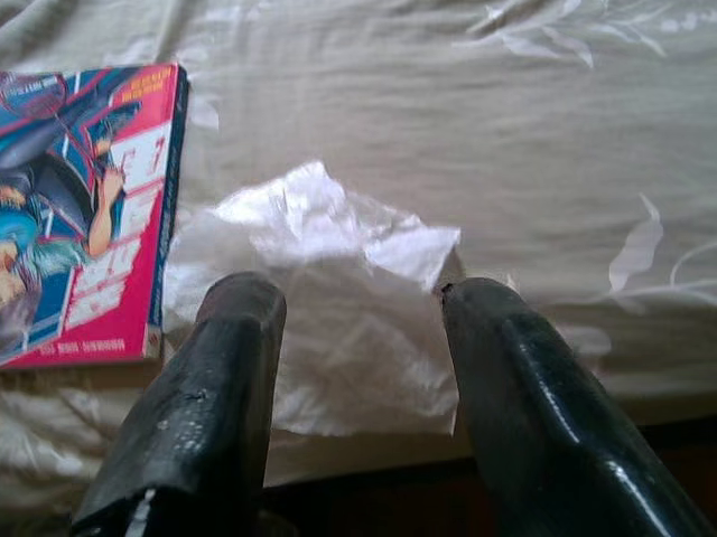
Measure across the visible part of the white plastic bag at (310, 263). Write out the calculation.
Physical size ≈ 16.6 cm
Opposite edges: (309, 433), (312, 162)
Apparent size = sqrt((312 - 309)^2 + (433 - 162)^2) = 271 px
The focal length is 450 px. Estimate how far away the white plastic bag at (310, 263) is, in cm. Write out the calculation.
Distance from the camera = focal length * physical size / apparent size = 450 * 16.6 / 271 = 27.6 cm
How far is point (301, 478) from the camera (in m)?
0.277
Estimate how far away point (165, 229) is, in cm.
27.5
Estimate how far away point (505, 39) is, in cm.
34.8
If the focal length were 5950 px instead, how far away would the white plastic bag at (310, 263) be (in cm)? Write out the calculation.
Distance from the camera = focal length * physical size / apparent size = 5950 * 16.6 / 271 = 364.5 cm
